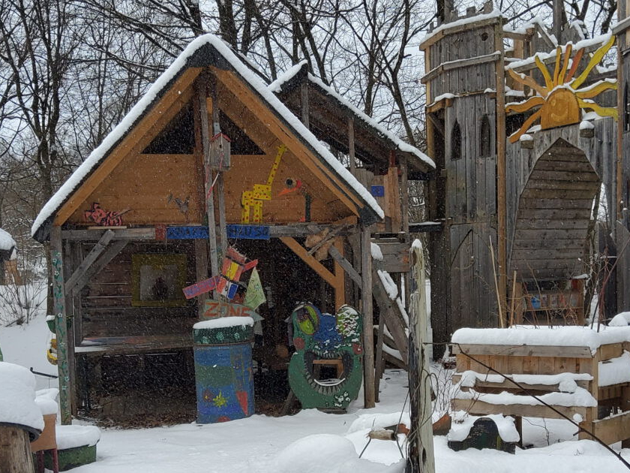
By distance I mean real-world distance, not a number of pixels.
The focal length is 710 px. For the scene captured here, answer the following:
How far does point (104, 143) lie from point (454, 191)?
9423 millimetres

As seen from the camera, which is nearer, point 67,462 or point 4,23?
point 67,462

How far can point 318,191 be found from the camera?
10.9 meters

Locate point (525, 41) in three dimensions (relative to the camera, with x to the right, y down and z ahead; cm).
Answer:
(486, -450, 1636)

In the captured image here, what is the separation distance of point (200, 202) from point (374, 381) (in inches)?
168

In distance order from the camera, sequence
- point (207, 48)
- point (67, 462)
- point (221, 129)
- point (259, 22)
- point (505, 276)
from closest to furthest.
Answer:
1. point (67, 462)
2. point (207, 48)
3. point (221, 129)
4. point (505, 276)
5. point (259, 22)

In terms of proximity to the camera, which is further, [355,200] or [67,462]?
[355,200]

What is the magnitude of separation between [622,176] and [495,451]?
6.88 metres

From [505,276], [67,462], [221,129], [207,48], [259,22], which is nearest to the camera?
[67,462]

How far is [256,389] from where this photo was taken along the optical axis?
520 inches

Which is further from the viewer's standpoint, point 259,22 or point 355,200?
point 259,22

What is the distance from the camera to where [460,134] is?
16.7 m

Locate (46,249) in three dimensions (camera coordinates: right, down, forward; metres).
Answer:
(-6.85, 0.34, 18.48)

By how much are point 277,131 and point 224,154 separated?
0.83m

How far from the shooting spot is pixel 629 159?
11.5 metres

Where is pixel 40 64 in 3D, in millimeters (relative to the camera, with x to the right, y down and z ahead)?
(-8091, -5062, 21351)

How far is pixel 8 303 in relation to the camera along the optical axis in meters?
23.6

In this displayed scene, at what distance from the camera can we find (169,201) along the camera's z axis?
34.4 ft

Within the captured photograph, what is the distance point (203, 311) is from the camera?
1007 centimetres

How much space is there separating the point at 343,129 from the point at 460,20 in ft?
13.9

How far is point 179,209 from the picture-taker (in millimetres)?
10479

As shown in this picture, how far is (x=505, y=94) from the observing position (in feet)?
50.7

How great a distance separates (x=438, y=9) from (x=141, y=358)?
568 inches
